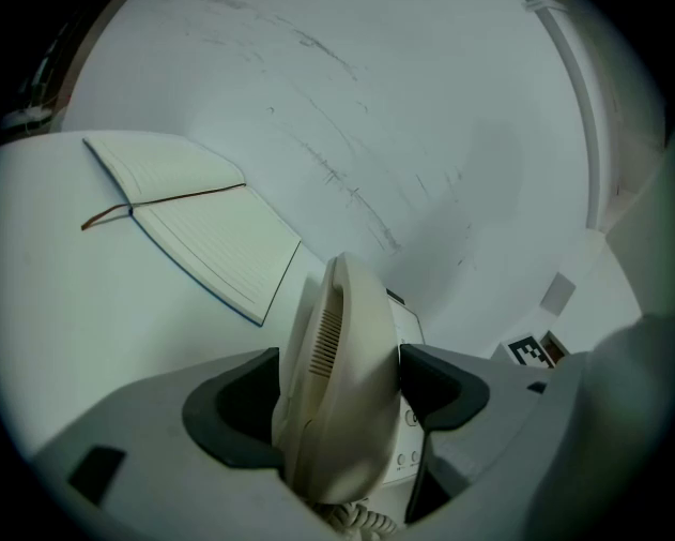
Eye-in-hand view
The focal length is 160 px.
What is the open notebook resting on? A white surface.
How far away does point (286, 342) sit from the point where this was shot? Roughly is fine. 14 centimeters
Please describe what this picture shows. A gripper with dark-tipped jaws is positioned around the pale handset of a corded telephone on a white surface, with an open lined notebook nearby and a scuffed white wall behind.
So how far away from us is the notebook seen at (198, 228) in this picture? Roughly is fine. 12 centimeters
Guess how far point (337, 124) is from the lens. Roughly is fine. 23 centimeters
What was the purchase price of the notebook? The photo cannot show this.
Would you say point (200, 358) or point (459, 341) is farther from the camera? point (459, 341)
